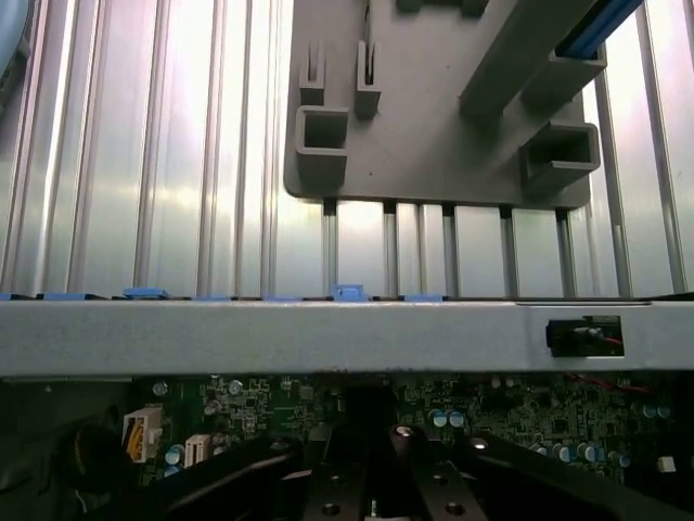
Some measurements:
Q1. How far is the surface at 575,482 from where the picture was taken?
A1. Around 3.2 in

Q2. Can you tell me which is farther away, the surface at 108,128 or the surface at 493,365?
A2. The surface at 108,128

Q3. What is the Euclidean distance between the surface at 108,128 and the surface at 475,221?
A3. Around 9.8 in

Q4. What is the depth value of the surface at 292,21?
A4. Around 11.8 in

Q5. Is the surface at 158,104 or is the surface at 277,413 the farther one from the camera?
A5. The surface at 158,104

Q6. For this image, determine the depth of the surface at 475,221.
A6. Around 11.3 in

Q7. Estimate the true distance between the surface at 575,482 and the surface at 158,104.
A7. Around 11.9 in

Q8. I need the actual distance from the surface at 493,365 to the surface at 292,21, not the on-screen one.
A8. Around 11.4 in

